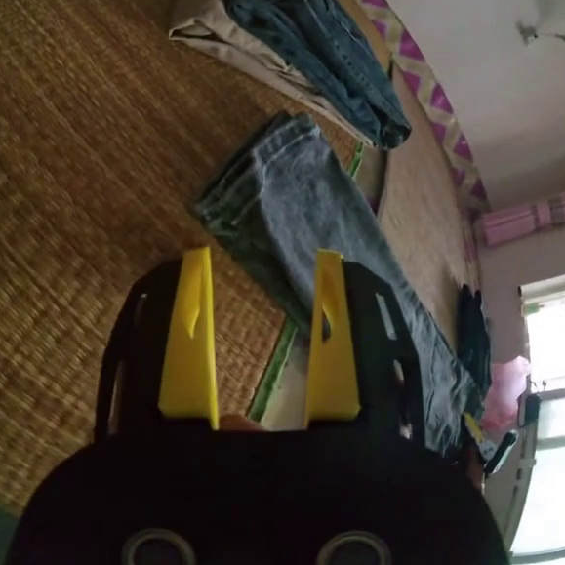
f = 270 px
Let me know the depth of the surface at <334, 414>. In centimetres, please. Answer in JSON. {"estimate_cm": 6.6}
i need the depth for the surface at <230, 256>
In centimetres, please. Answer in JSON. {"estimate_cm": 20.1}
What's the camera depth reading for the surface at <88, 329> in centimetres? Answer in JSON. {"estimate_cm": 12.6}
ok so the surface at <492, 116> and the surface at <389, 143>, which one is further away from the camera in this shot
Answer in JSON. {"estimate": "surface at <492, 116>"}
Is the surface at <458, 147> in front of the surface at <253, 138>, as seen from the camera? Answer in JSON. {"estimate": false}
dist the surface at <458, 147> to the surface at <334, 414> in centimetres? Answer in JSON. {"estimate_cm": 216.3}
